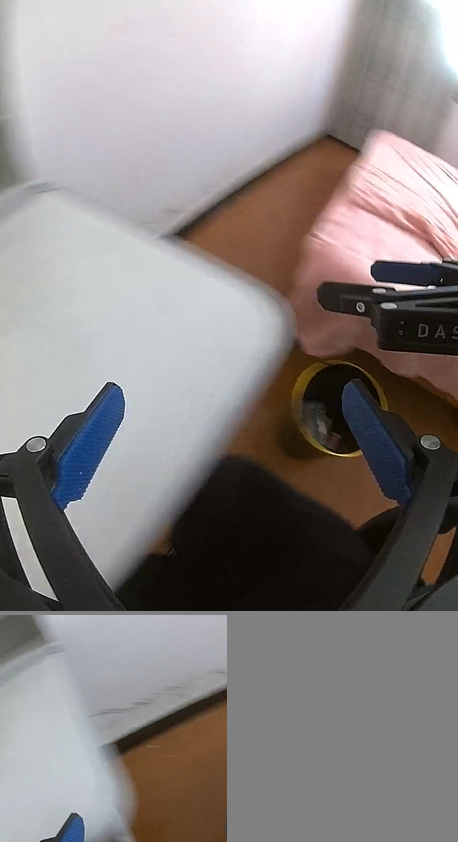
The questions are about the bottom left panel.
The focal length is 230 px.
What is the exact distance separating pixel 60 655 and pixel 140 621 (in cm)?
40.0

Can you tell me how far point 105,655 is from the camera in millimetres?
739

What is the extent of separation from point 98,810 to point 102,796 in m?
0.01

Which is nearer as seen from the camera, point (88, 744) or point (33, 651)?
point (88, 744)

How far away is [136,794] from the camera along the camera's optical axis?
85.7cm

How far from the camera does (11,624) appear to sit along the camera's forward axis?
1.789 feet

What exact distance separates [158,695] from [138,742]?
0.723 ft

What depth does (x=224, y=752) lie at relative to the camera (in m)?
0.84

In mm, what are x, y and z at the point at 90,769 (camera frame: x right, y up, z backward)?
(-21, -36, -206)

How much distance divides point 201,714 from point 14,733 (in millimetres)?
891

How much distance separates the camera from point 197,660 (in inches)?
33.45

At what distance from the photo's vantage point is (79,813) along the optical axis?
180mm

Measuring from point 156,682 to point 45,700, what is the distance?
623 mm

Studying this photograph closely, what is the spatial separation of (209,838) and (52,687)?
0.66 m

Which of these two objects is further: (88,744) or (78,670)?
(78,670)

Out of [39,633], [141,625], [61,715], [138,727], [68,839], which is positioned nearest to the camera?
[68,839]

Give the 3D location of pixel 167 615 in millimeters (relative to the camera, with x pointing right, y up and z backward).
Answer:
(164, 383, -699)

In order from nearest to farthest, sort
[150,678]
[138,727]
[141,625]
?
[141,625], [150,678], [138,727]

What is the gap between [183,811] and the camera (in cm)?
74.6

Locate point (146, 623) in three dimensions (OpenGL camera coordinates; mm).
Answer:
(93, 346, -702)

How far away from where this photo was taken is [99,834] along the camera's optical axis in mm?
166

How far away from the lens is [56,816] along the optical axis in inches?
7.34
